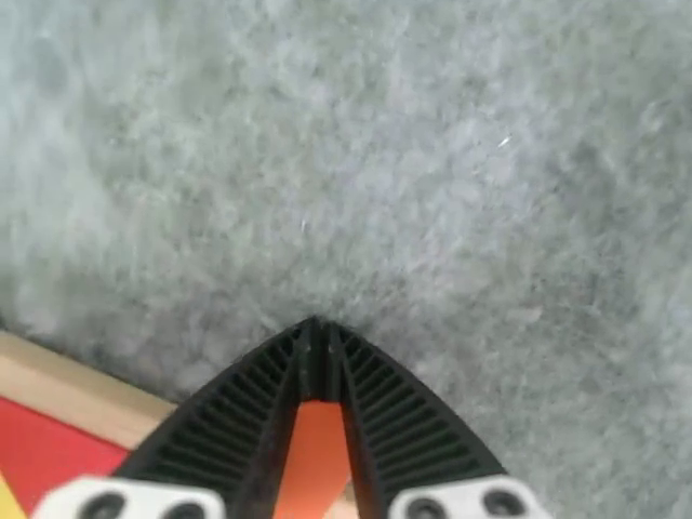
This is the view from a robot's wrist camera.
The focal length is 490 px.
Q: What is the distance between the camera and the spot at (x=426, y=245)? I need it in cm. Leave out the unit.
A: 11.3
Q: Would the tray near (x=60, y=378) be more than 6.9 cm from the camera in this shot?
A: Yes
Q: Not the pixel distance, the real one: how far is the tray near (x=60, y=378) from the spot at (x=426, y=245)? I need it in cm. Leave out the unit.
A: 8.9
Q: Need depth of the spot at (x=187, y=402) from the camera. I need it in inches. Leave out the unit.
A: 3.7
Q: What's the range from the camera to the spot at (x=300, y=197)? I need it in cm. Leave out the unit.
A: 11.0
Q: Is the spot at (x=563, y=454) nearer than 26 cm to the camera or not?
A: Yes
